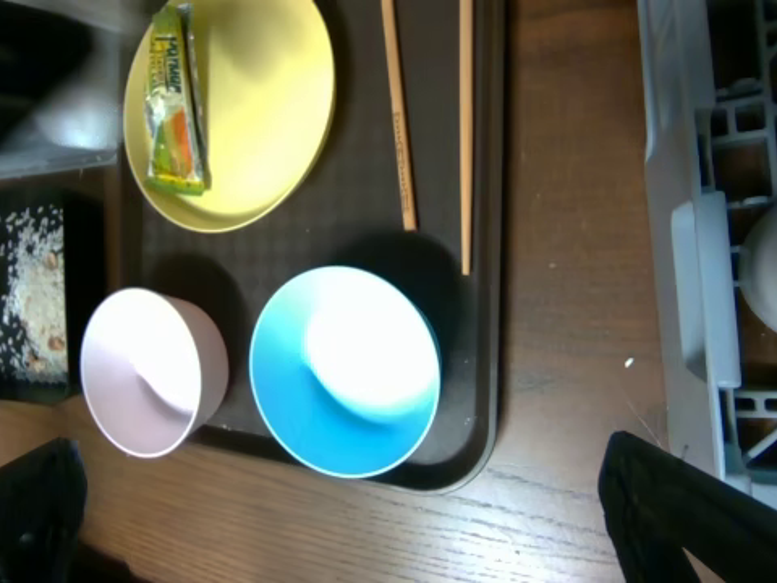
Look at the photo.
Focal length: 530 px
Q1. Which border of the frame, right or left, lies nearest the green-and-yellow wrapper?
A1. left

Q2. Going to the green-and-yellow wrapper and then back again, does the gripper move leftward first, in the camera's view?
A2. yes

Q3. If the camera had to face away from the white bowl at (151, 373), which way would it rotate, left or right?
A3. right

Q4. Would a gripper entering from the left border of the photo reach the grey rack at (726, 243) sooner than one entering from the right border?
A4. no

